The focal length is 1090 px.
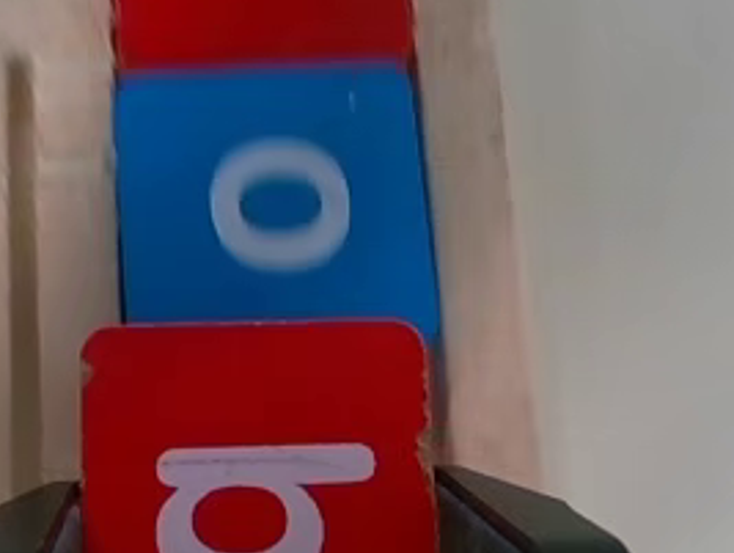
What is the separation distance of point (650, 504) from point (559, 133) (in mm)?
44

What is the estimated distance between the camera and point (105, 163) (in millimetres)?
121

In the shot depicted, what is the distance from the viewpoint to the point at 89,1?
4.93 inches

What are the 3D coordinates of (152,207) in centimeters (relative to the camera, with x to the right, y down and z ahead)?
(-2.1, -0.7, 10.8)

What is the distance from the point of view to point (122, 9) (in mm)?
117

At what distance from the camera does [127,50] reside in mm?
114

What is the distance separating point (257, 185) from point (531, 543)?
0.048 metres

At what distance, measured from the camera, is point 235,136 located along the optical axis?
11.1 cm

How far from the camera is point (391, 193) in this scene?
0.365 ft

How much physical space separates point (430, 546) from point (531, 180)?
52mm

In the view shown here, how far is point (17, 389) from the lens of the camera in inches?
4.46

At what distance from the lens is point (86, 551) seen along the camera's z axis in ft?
0.293

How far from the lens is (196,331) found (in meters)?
0.097

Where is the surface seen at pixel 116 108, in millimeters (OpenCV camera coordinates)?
(-26, -17, 111)

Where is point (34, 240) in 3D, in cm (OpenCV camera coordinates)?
(-3.7, -0.4, 11.8)
